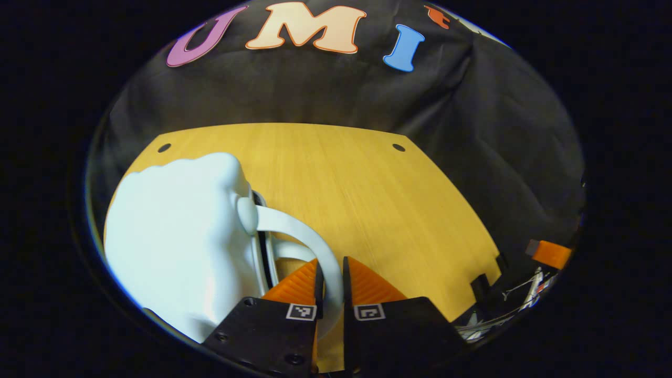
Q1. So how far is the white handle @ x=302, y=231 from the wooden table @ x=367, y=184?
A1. About 29.6 cm

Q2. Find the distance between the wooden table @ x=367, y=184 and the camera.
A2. About 40.8 cm

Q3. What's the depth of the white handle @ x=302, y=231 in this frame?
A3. About 14.0 cm

